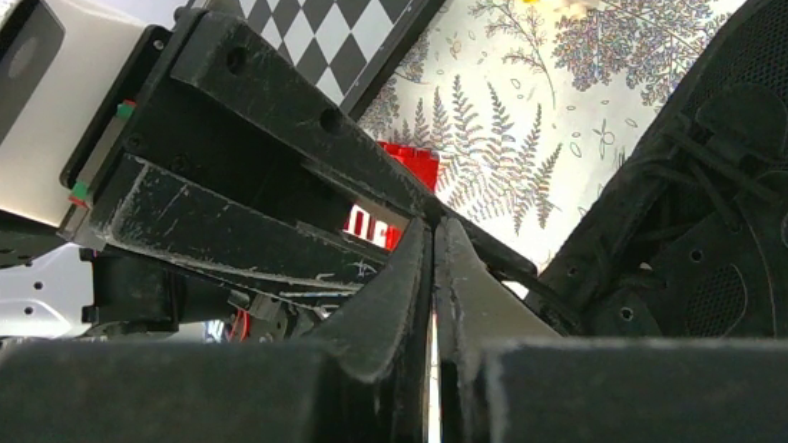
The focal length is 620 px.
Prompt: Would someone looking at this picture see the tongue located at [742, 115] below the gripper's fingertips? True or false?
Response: False.

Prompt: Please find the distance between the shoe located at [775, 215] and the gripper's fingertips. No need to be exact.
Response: roughly 0.12 m

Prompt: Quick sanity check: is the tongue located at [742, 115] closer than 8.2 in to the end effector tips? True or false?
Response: True.

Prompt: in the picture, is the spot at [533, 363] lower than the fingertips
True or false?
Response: True.

